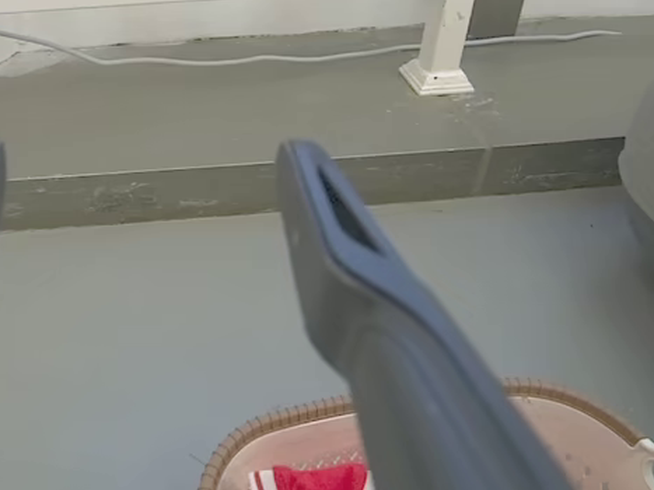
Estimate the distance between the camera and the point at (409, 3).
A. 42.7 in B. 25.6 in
A
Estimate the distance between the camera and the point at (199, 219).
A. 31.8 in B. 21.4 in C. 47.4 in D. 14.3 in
A
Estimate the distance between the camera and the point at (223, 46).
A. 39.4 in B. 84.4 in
A
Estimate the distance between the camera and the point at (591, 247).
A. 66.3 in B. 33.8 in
B
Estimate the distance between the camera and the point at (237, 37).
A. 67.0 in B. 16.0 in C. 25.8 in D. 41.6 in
D
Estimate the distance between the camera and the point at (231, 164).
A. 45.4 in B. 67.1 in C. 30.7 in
C
